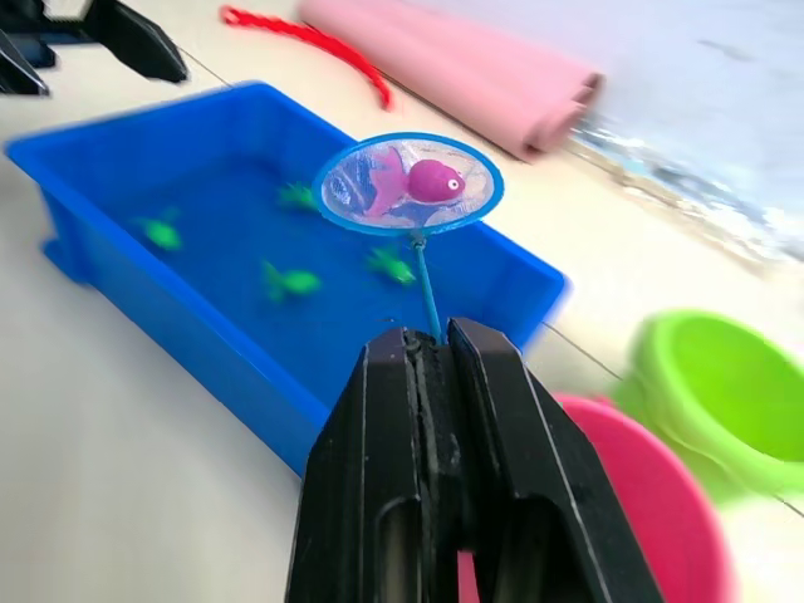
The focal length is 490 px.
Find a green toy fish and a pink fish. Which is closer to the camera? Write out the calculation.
Green toy fish: pixel (160, 231), depth ≈ 31.9 cm
Pink fish: pixel (431, 182), depth ≈ 20.9 cm
Compare the depths: 20.9 < 31.9
Answer: pink fish
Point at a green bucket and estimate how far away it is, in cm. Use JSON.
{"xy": [730, 445], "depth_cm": 23.2}
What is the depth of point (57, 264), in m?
0.289
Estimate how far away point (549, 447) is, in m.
0.060
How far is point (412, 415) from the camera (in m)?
0.064
